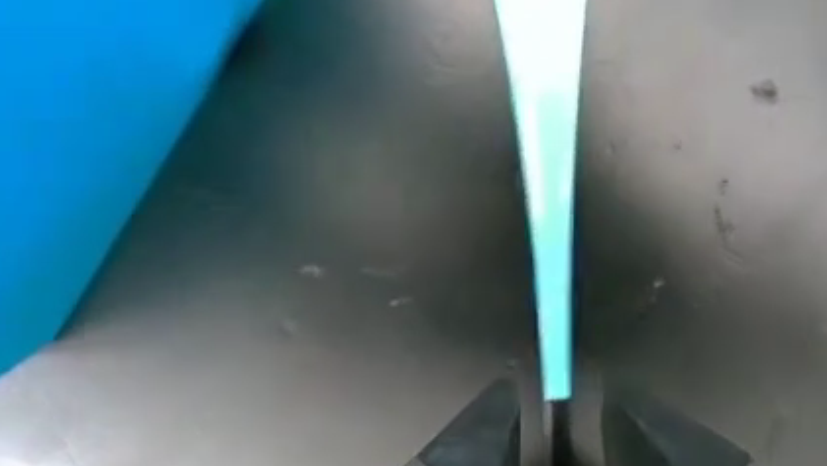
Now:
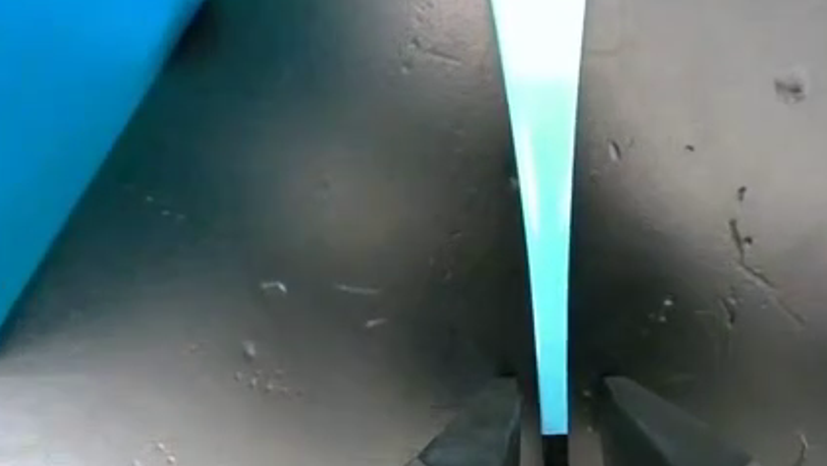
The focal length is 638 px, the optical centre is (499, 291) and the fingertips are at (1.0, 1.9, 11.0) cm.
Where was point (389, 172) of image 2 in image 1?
[411, 168]
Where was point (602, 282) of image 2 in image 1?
[599, 265]
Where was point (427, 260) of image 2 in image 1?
[443, 247]
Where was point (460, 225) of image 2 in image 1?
[473, 215]
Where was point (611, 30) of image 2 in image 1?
[608, 42]
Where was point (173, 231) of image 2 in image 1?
[223, 221]
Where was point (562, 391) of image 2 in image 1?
[564, 362]
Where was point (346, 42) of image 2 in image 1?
[374, 55]
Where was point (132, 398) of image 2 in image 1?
[185, 371]
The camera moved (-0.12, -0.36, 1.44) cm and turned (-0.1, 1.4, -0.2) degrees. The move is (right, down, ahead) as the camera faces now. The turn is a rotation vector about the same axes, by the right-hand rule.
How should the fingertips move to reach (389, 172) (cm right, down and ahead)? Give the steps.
In image 1: (411, 168)
Lens distortion: small
With the camera's turn undone = (411, 168) rotated by (0.1, -1.4, 0.2) degrees = (395, 166)
Parallax in x = 395 - 389 = 6 px, too small to triangulate
Depth by eye ~ 10.8 cm
Right of the camera = (x - centre x) * depth / focal length = (389 - 499) * 10.8 / 638 = -1.9 cm
Down from the camera = (y - centre y) * depth / focal length = (172 - 291) * 10.8 / 638 = -2.0 cm
Offset = (right, down, depth) - fingertips = (-1.9, -2.0, 10.8) - (1.0, 1.9, 11.0) = (-2.9, -3.9, -0.2) cm
Between the fingers? no
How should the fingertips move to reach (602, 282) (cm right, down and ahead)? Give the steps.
In image 1: (599, 265)
Lens distortion: small
With the camera's turn undone = (599, 265) rotated by (0.1, -1.4, 0.2) degrees = (583, 264)
Parallax in x = 583 - 602 = -19 px
Pixels from centre = 583 - 499 = 84 px
Depth = (focal length * move right - pixels from centre * move ahead) / parallax = (638 * (-0.12) - 84 * 1.44) / (-19) = (-76.56 - 120.96) / (-19) = -197.52 / (-19) = 10.4 cm
Right of the camera = (x - centre x) * depth / focal length = (602 - 499) * 10.4 / 638 = 1.7 cm
Down from the camera = (y - centre y) * depth / focal length = (282 - 291) * 10.4 / 638 = -0.1 cm
Offset = (right, down, depth) - fingertips = (1.7, -0.1, 10.4) - (1.0, 1.9, 11.0) = (0.7, -2.0, -0.6) cm
Between the fingers? no
